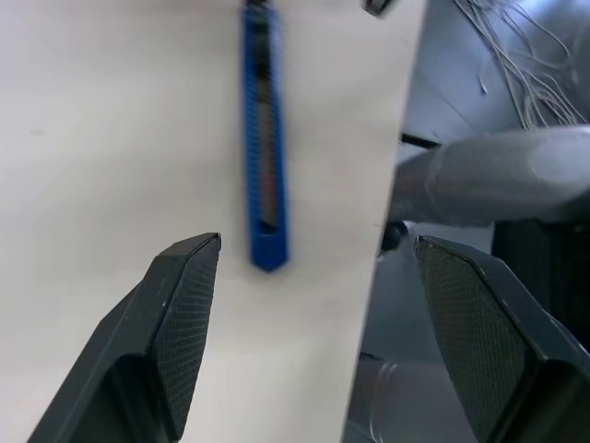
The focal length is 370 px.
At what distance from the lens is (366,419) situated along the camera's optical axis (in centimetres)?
38.3

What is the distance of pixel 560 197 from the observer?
1.040ft

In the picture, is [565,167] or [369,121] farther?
[565,167]

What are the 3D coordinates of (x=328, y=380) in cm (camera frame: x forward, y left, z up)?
(11.8, -1.1, -5.2)

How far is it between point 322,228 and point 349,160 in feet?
0.103

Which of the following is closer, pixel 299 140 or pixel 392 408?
pixel 299 140

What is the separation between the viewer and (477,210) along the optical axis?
387 millimetres

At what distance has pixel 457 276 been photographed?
80 mm

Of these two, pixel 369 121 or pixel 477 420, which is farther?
pixel 369 121

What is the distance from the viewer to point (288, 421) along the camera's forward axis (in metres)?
0.109

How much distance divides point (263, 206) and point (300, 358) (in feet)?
0.180

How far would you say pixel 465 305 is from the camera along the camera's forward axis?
76 millimetres

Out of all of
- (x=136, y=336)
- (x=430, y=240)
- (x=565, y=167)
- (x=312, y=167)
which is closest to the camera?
(x=136, y=336)

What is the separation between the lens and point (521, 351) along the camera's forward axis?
0.196ft

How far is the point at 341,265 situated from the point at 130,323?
83 millimetres

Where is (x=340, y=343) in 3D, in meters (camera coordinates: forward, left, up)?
(0.123, -0.016, -0.041)

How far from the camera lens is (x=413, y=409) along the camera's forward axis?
0.337 meters

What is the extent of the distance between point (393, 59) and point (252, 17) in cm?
6.7

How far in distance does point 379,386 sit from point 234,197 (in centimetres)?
33.0

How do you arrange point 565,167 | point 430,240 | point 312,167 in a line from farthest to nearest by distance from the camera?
point 565,167, point 312,167, point 430,240

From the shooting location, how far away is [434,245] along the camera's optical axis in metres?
0.097

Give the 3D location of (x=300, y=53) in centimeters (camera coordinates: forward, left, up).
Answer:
(15.9, -0.2, 7.5)

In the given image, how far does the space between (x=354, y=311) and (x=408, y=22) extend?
14.0 cm
